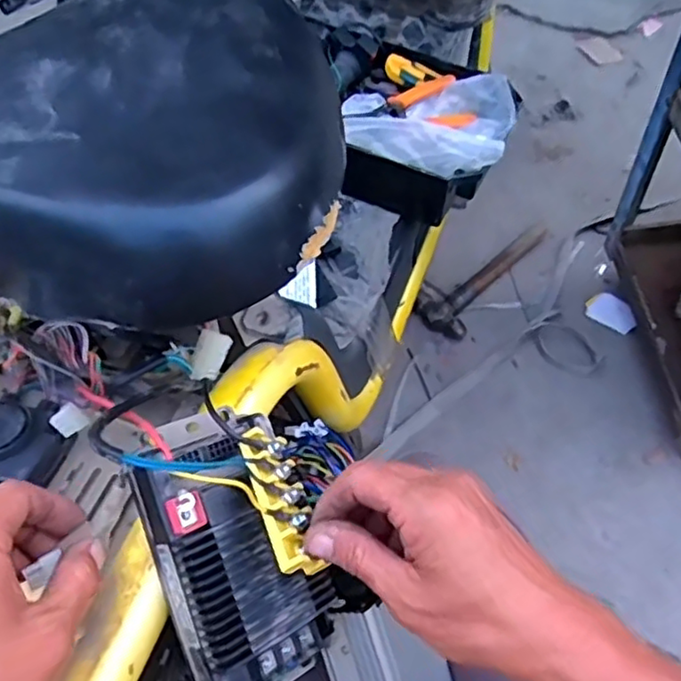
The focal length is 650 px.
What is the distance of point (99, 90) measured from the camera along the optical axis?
1.256 ft

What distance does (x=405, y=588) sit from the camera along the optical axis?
319mm

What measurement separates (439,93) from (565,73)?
737 millimetres

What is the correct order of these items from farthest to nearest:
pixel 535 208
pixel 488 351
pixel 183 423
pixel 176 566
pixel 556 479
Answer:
pixel 535 208
pixel 488 351
pixel 556 479
pixel 183 423
pixel 176 566

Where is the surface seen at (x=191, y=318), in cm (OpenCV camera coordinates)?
(-8.1, -1.2, 35.8)

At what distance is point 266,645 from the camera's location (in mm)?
368

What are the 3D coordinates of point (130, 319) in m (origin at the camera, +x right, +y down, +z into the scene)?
(-0.113, -0.011, 0.351)

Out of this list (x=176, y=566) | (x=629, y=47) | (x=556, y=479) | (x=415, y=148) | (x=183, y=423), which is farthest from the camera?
(x=629, y=47)

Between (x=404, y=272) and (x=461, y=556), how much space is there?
1.750ft

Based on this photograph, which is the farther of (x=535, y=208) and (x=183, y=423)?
(x=535, y=208)

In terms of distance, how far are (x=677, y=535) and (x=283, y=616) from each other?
0.752 metres

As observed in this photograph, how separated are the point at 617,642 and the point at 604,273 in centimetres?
91.3

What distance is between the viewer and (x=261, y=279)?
1.208 feet

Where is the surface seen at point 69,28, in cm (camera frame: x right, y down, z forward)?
(-17.5, -20.2, 42.4)

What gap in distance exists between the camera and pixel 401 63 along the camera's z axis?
80.2cm

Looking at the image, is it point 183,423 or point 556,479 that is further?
point 556,479

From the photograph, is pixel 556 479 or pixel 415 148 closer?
pixel 415 148

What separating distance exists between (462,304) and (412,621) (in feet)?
2.746

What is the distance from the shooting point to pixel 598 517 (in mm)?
935

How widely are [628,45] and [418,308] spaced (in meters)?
0.794

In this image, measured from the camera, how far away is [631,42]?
138.1cm

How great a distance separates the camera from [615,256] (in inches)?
41.52

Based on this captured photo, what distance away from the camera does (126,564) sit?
0.380 m
